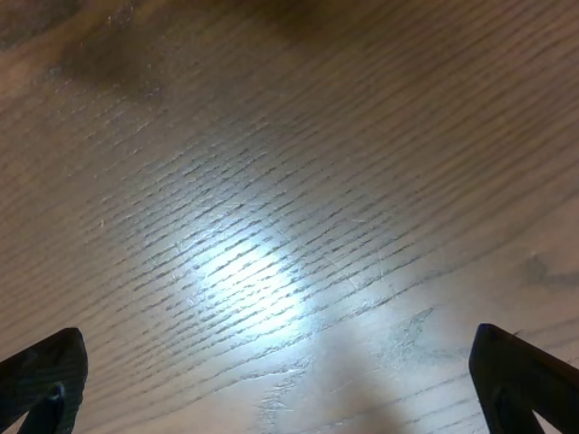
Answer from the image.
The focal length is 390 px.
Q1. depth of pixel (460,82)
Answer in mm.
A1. 159 millimeters

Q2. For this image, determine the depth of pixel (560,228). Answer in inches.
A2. 7.5 inches

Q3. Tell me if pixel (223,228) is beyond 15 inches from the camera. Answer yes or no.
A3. no

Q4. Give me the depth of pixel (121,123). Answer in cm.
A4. 15.2 centimeters

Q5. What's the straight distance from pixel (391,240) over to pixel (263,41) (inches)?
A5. 4.1 inches

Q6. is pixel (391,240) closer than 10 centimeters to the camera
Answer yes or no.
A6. no

